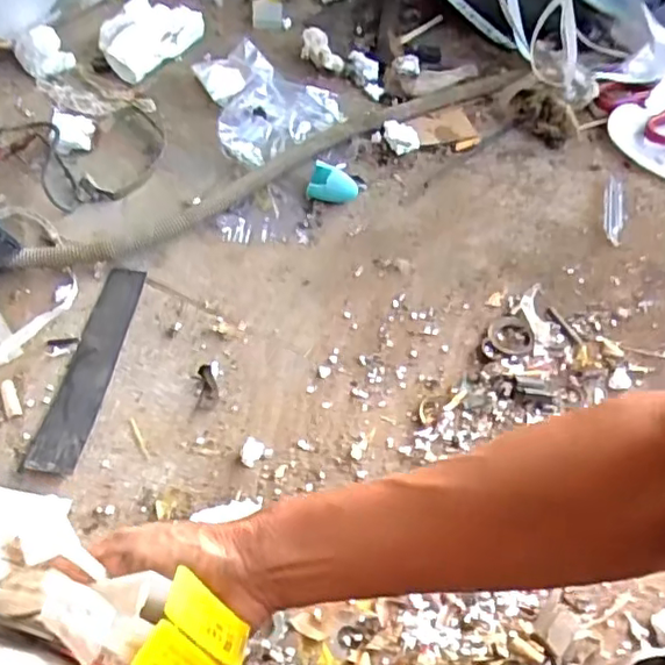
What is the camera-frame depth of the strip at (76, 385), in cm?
58.1
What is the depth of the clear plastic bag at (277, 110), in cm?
75.8
